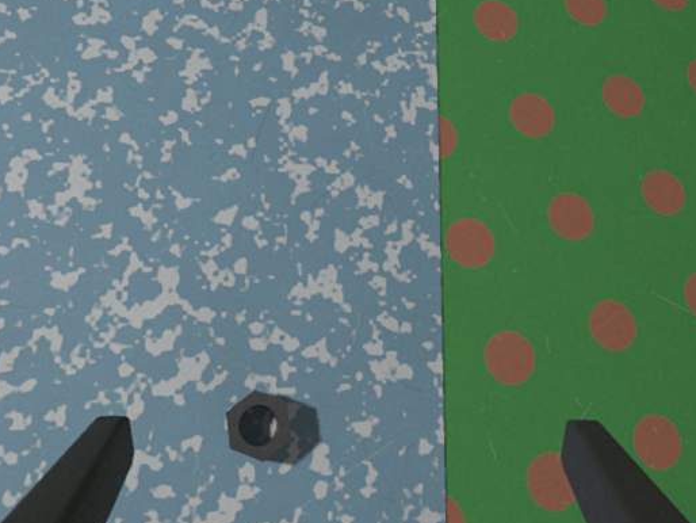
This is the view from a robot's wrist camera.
The vector from pixel x=159, y=501 to the nut at pixel x=278, y=436 has a length of 5.6 cm.
The camera is separated from pixel x=408, y=140 by 32.8 cm.
The camera sees pixel x=123, y=495 at a depth of 26.3 cm.
Along the camera's viewing axis, the nut at pixel x=278, y=436 is 26.7 cm out.
Looking at pixel x=402, y=301 and pixel x=159, y=501, the camera sits closer to pixel x=159, y=501.
